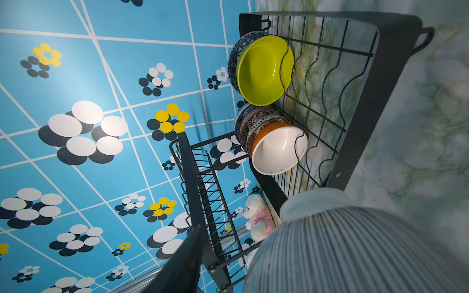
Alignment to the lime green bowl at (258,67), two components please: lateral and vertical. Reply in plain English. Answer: Aiming the tool tip at the lime green bowl at (258,67) without moving forward requires 1.0 in right and 2.7 in up.
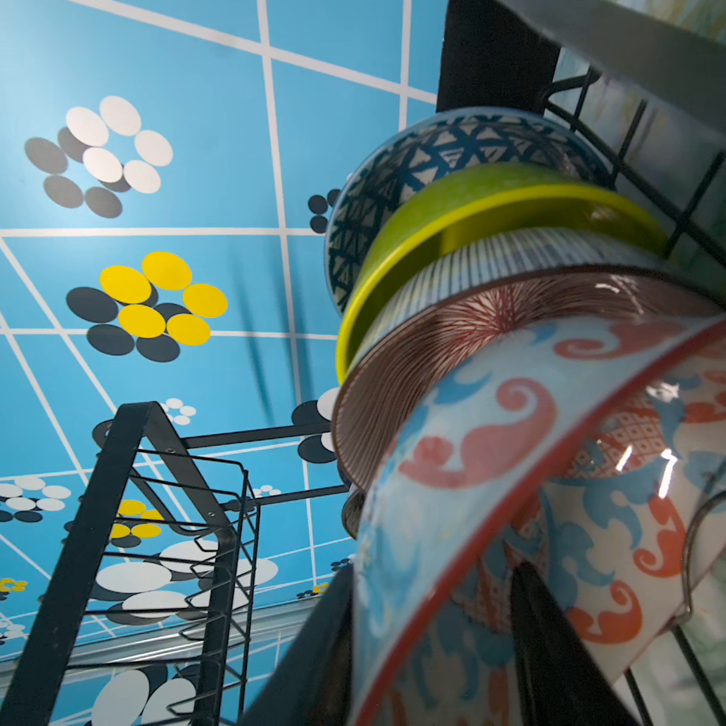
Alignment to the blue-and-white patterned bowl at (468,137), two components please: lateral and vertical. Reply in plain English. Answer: Aiming the tool tip at the blue-and-white patterned bowl at (468,137) without moving forward requires 0.5 in right and 3.5 in up.
